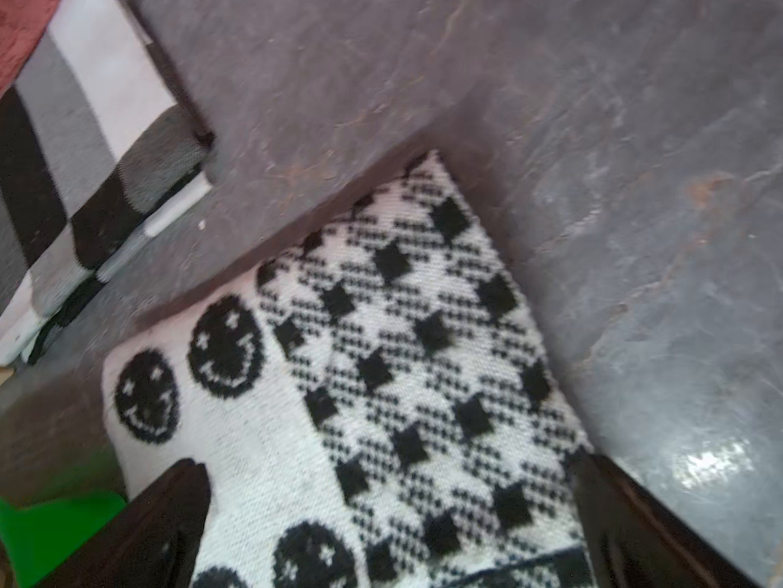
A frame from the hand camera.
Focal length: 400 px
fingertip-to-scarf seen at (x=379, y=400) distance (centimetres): 13.8
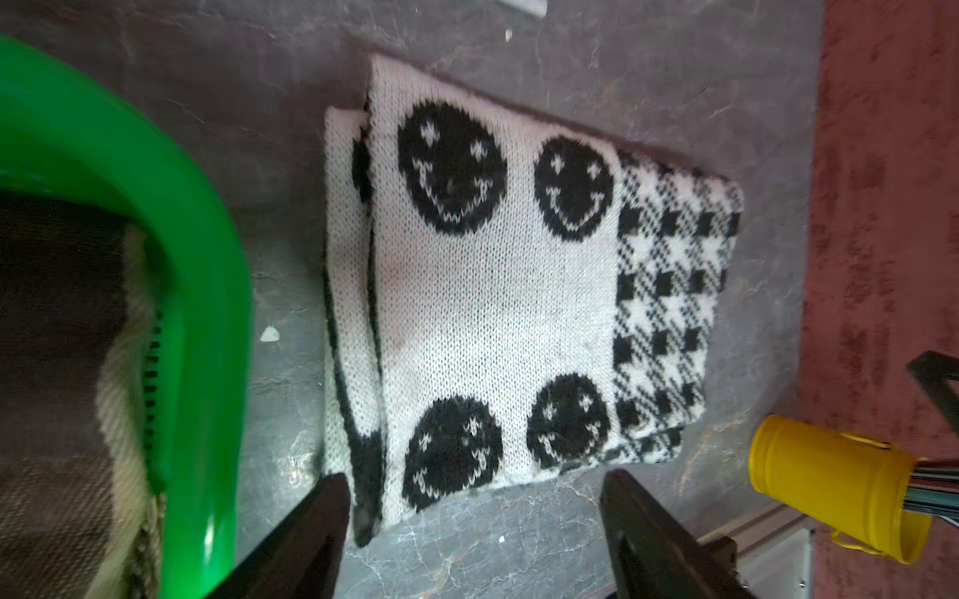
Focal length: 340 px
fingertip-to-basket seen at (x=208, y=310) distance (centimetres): 8.9
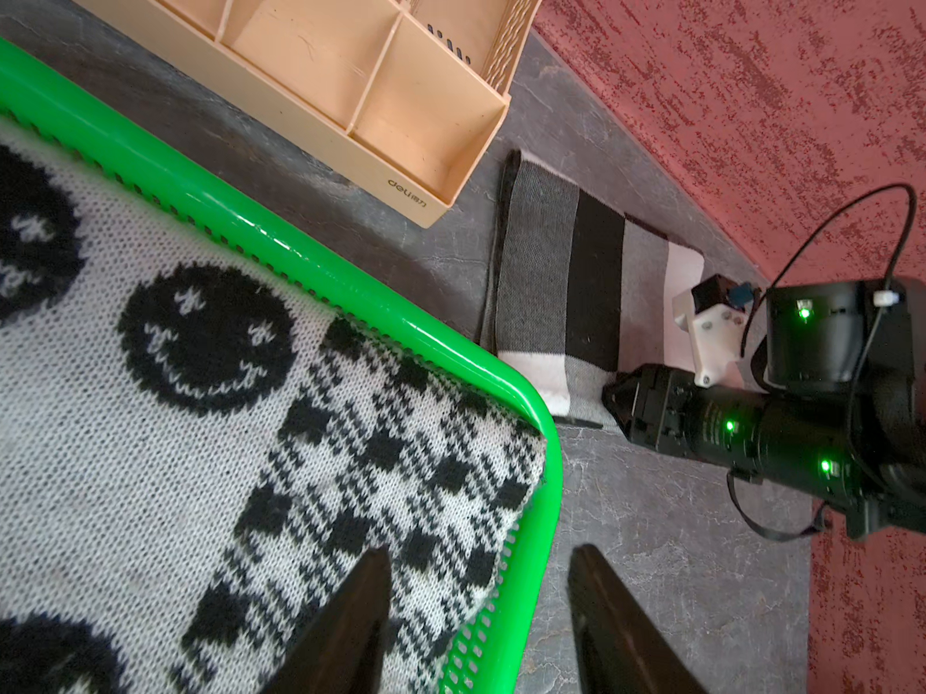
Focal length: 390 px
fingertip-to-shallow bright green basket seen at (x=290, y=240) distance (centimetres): 16.2
